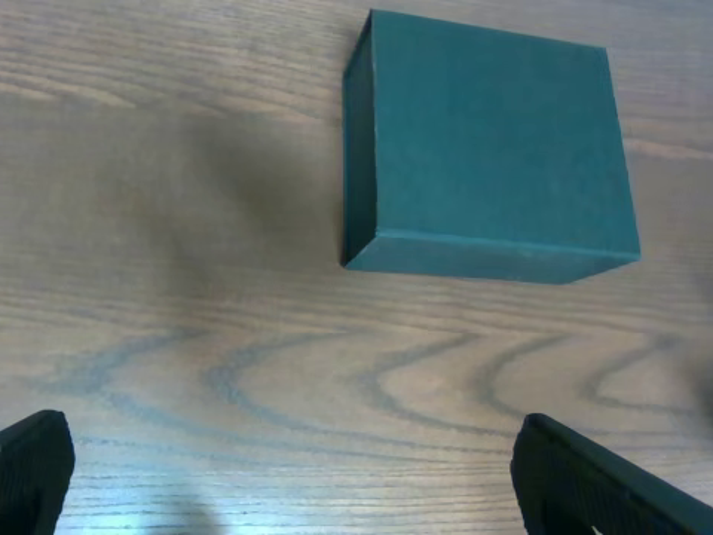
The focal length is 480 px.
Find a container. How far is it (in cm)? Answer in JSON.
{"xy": [489, 144], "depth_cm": 34.1}
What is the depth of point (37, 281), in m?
0.342
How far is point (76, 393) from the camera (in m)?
0.328
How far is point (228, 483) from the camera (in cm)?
33.0
